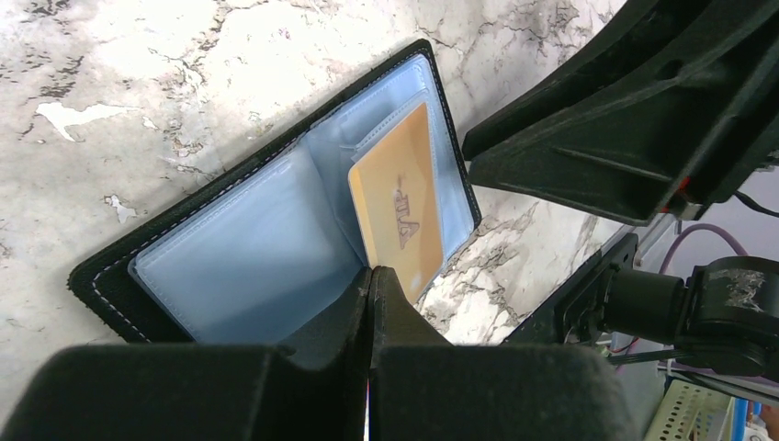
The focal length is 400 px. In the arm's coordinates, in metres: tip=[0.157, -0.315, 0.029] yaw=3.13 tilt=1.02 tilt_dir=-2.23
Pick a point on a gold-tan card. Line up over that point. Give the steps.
Gold-tan card: at (400, 202)
Going straight down, the gripper lands at: (338, 265)
Gap right in the picture ≈ 0.010 m
Gap up in the picture ≈ 0.027 m
Picture right, in the arm's axes = (cos(yaw), sin(yaw)) = (cos(3.13), sin(3.13)) = (-1.000, 0.012)
Picture up, in the arm's axes = (-sin(yaw), cos(yaw)) = (-0.012, -1.000)
Move = gap right × picture right + gap up × picture up = 0.010 × (-1.000, 0.012) + 0.027 × (-0.012, -1.000) = (-0.010, -0.027) m
Target = tip + move = (0.157, -0.315) + (-0.010, -0.027) = (0.147, -0.342) m
Distance to move = √((-0.010)² + (-0.027)²) = 0.029 m
Already lined up (within 0.02 m)? 0.029 ≥ 0.02, so no
